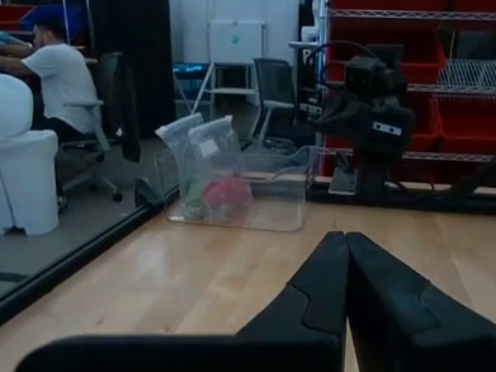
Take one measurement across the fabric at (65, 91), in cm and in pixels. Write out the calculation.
Actual span ≈ 57.7 cm
Endpoints: (47, 46), (82, 132)
Apparent span = sqrt((82 - 47)^2 + (132 - 46)^2) = 93 px
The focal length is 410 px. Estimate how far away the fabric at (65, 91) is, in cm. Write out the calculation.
Depth = focal length * actual span / apparent span = 410 * 57.7 / 93 = 254.4 cm
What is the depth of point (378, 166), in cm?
75.1
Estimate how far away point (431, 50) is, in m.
1.959
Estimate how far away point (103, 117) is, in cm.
300.2
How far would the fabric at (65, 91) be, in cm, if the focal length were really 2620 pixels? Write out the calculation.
Depth = focal length * actual span / apparent span = 2620 * 57.7 / 93 = 1625.5 cm
